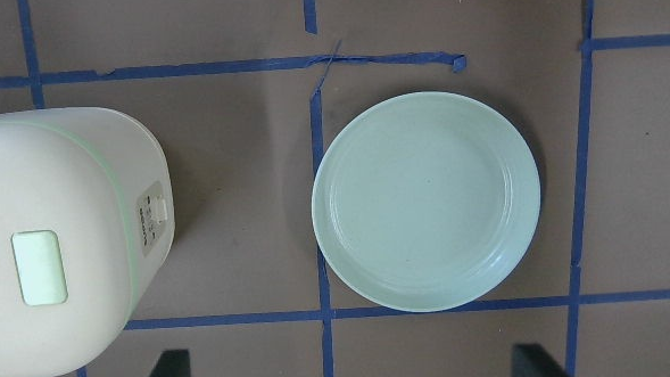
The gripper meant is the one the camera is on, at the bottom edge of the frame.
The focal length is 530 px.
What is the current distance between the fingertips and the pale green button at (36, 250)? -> 8.6 inches
